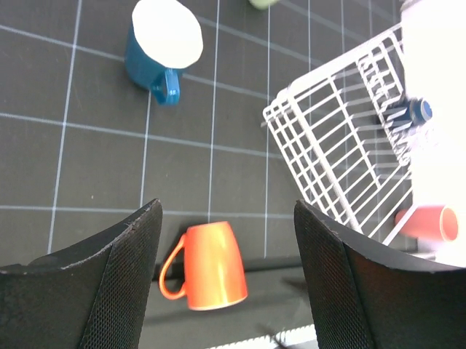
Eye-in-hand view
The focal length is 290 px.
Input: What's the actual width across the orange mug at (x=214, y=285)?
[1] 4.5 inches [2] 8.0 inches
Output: 1
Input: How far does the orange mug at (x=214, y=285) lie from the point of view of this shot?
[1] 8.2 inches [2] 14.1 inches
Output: 2
